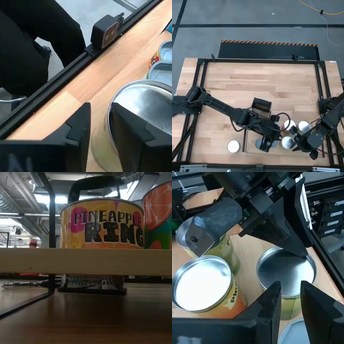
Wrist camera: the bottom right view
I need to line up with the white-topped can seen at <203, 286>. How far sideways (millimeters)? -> 90 mm to the left.
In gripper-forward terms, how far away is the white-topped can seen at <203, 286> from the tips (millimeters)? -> 53 mm.
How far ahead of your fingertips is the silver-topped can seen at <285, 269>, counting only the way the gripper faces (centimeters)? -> 6.4 cm.
